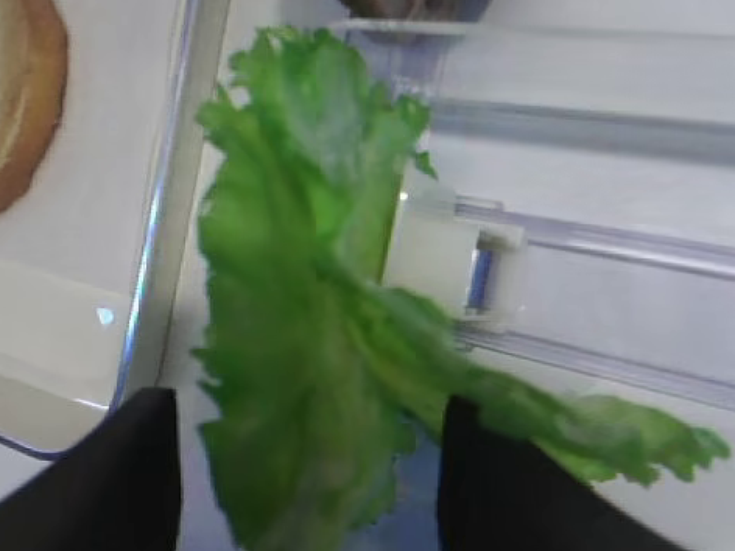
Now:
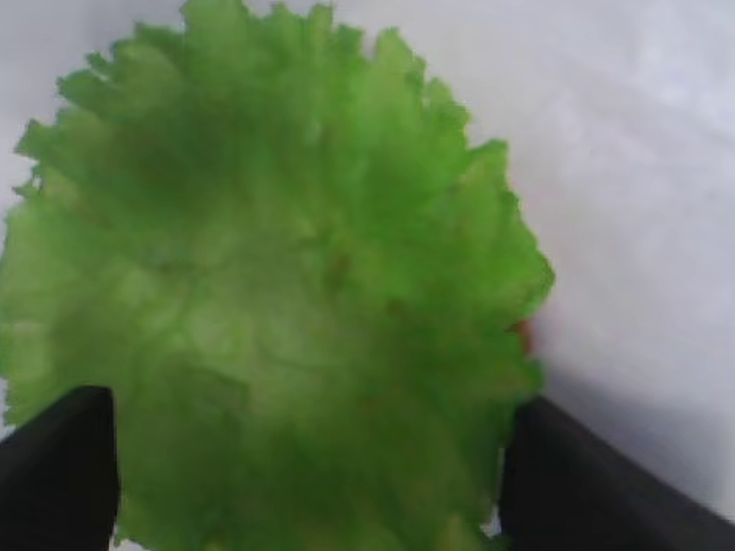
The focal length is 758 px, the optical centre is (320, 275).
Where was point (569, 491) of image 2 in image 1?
on the gripper
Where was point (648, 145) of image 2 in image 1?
out of view
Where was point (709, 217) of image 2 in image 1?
out of view
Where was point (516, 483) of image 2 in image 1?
on the gripper
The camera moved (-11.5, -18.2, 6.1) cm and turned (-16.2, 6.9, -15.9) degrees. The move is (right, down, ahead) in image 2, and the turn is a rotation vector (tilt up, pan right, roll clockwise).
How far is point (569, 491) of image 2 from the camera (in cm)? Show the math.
Match in image 1: it moves with the camera, so can't triangulate
Depth ≈ 9.5 cm
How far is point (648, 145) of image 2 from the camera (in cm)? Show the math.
Match in image 1: out of view, so can't triangulate
Depth ≈ 13.2 cm
